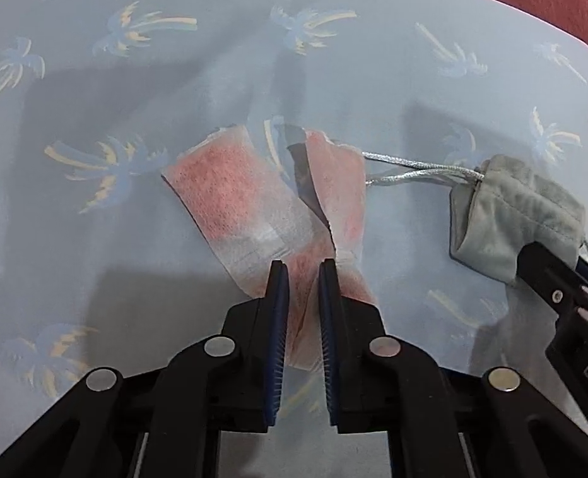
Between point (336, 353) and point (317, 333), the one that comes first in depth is point (336, 353).
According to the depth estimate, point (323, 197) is 159 millimeters from the camera.
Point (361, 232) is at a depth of 158 millimeters.
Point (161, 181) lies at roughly 151 millimeters from the camera.
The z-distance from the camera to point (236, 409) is 70 millimeters.
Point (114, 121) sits 156 millimeters from the camera.
